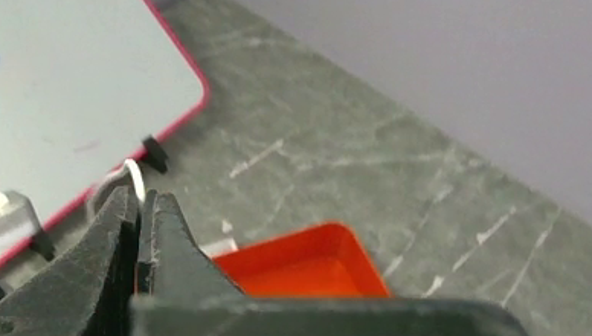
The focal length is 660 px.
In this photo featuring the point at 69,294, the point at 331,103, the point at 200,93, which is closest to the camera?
the point at 69,294

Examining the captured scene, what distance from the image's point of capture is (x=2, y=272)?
0.616 metres

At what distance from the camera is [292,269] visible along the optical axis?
0.652m

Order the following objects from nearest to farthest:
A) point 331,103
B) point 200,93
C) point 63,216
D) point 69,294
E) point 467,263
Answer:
point 69,294
point 63,216
point 467,263
point 200,93
point 331,103

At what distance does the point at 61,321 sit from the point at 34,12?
0.641m

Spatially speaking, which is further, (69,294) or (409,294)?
(409,294)

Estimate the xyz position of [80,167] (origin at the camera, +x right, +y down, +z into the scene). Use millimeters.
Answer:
(-219, 0, 648)

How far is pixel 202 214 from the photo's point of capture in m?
0.685

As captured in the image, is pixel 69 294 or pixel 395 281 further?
pixel 395 281

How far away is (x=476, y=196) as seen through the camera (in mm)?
739

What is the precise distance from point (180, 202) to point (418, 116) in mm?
300

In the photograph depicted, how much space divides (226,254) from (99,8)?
290mm

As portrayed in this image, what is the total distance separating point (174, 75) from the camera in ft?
2.338

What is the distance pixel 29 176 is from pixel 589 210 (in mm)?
556

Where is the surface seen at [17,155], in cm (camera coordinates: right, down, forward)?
(-27.4, -1.2, 61.7)

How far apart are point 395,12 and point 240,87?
0.655 feet

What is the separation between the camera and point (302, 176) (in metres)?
0.731

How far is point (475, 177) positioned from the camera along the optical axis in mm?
755

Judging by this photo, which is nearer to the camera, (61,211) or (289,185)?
(61,211)

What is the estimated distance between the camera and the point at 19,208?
40.9 cm

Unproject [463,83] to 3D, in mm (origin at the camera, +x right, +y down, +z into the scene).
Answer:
(172, -91, 743)

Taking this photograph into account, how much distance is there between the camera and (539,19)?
643 mm

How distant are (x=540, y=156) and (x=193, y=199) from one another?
35.6 cm
